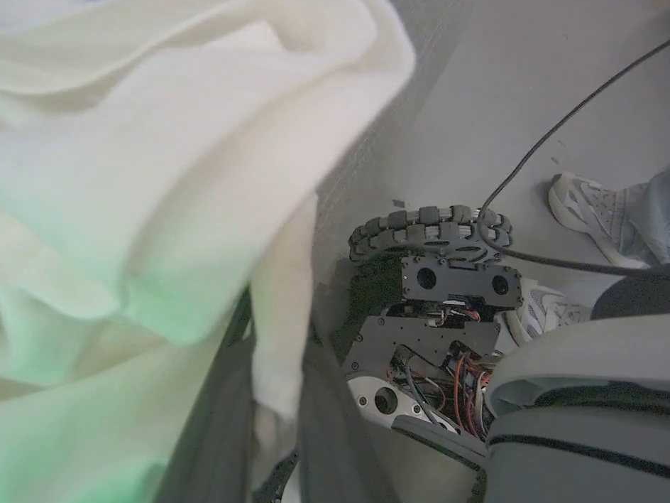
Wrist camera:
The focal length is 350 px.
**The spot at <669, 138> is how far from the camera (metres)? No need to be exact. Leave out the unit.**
1.07

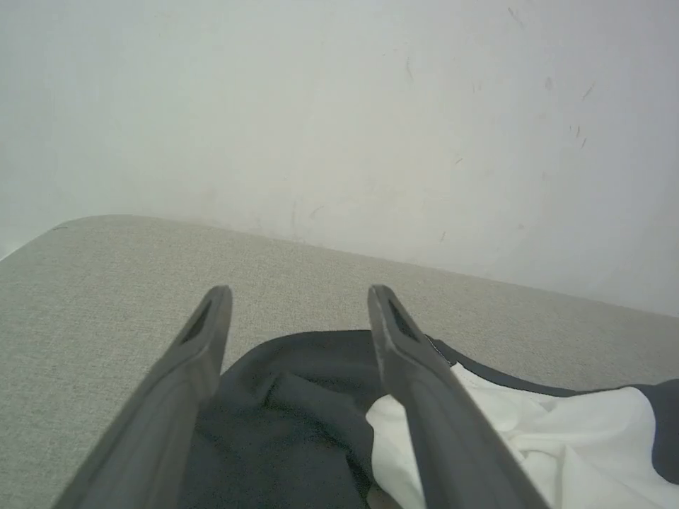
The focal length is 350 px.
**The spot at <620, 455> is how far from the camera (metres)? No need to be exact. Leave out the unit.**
0.24

